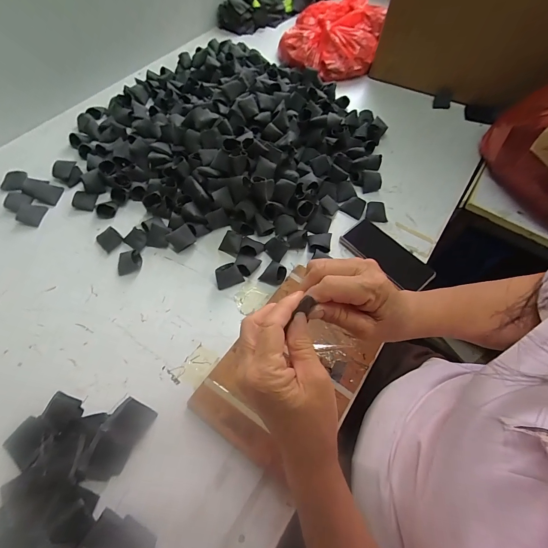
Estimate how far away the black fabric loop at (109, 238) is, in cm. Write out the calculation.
Edges: (101, 247), (118, 232)
Real size across the view ~ 4.1 cm
Size in pixels = sqrt((118 - 101)**2 + (247 - 232)**2) = 23 px
Focal length ~ 310 px
Distance = focal length * real size / size in pixels = 310 * 4.1 / 23 = 55.3 cm
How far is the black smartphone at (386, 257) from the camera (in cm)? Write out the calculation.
Edges: (350, 228), (426, 286)
Real size across the view ~ 16.9 cm
Size in pixels = sqrt((426 - 350)**2 + (286 - 228)**2) = 96 px
Distance = focal length * real size / size in pixels = 310 * 16.9 / 96 = 54.6 cm
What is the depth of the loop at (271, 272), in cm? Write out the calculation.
Edges: (280, 264), (267, 284)
Real size across the view ~ 4.1 cm
Size in pixels = sqrt((280 - 267)**2 + (284 - 264)**2) = 24 px
Distance = focal length * real size / size in pixels = 310 * 4.1 / 24 = 53.0 cm
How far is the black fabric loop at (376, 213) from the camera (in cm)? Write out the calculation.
Edges: (365, 215), (386, 215)
Real size across the view ~ 4.1 cm
Size in pixels = 386 - 365 = 21 px
Distance = focal length * real size / size in pixels = 310 * 4.1 / 21 = 60.5 cm
